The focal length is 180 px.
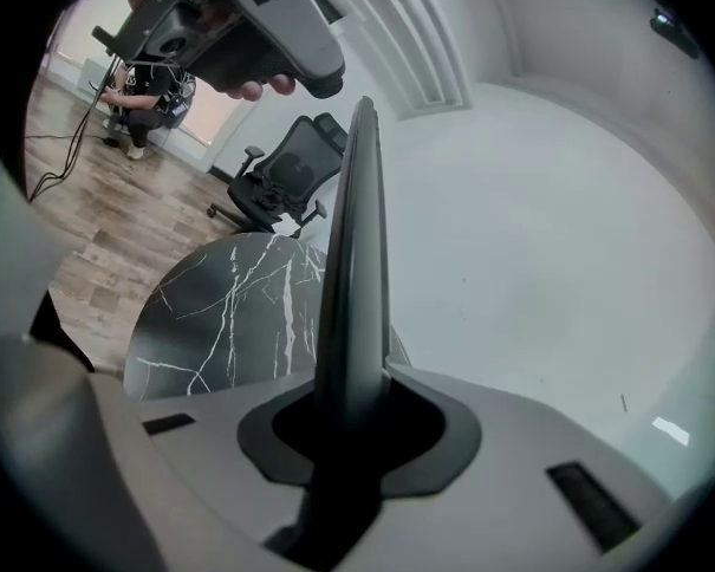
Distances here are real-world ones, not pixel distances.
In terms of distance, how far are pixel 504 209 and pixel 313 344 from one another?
93.0 centimetres

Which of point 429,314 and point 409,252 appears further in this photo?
point 409,252

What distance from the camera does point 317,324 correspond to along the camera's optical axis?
1.329 feet

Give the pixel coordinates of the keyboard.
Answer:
[355,273]

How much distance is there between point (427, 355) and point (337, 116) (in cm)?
180.5

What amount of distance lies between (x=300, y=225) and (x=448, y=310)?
1.053 meters

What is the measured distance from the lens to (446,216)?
79.8 centimetres

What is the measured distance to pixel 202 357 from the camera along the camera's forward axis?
0.185 meters

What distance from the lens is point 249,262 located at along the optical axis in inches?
13.17

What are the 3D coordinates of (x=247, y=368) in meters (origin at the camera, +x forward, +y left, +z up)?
(0.229, 0.162, -0.123)

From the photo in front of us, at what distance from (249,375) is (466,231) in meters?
0.907

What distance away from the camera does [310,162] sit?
1182mm

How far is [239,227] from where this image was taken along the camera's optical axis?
129.7 centimetres

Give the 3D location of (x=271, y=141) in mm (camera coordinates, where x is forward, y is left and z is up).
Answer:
(1326, 839, 1384)

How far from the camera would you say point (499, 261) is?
0.611 metres

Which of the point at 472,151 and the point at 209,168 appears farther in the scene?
the point at 209,168

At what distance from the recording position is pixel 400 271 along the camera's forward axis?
0.868 m

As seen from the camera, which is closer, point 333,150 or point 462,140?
point 462,140
